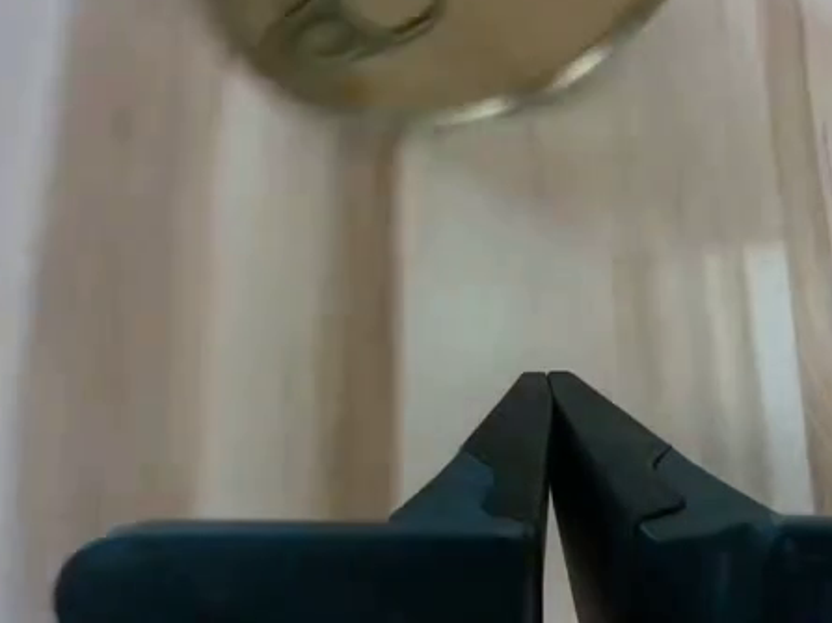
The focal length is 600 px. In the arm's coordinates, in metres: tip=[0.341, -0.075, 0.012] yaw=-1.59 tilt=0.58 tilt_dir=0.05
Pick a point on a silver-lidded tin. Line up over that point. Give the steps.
Silver-lidded tin: at (442, 39)
Spot straight below the gripper: (548, 408)
Offset right in the image ≈ -0.025 m
Offset up in the image ≈ 0.092 m
Image right, in the arm's axes = (cos(yaw), sin(yaw)) = (cos(-1.59), sin(-1.59)) = (-0.019, -1.000)
Image up, in the arm's axes = (-sin(yaw), cos(yaw)) = (1.000, -0.019)
Move = offset right × image right + offset up × image up = -0.025 × (-0.019, -1.000) + 0.092 × (1.000, -0.019) = (0.092, 0.023) m
New position = tip + move = (0.341, -0.075) + (0.092, 0.023) = (0.433, -0.052) m
Distance to move = √(0.092² + 0.023²) = 0.095 m
Lined up to begin with (within 0.02 m)? 0.095 ≥ 0.02, so no
